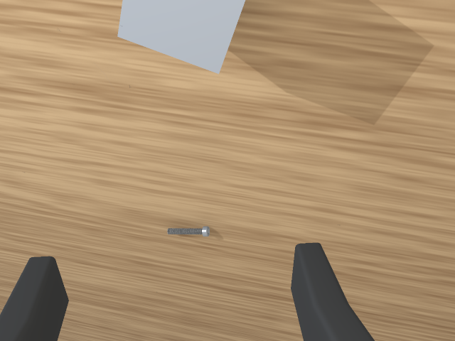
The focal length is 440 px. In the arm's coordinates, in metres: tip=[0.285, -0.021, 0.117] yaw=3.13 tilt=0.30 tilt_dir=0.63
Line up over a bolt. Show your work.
Bolt: pixel (190, 231)
Where the gripper would land: (251, 25)
Error right in the picture ≈ -0.047 m
Error up in the picture ≈ -0.204 m
Picture right, in the arm's axes = (cos(yaw), sin(yaw)) = (cos(3.13), sin(3.13)) = (-1.000, 0.012)
Picture up, in the arm's axes = (-sin(yaw), cos(yaw)) = (-0.012, -1.000)
Move = error right × picture right + error up × picture up = -0.047 × (-1.000, 0.012) + (-0.204) × (-0.012, -1.000) = (0.049, 0.203) m
New position = tip + move = (0.285, -0.021) + (0.049, 0.203) = (0.334, 0.182) m
Distance to move = √(0.049² + 0.203²) = 0.209 m
Lined up before moving (within 0.02 m)? 0.209 ≥ 0.02, so no
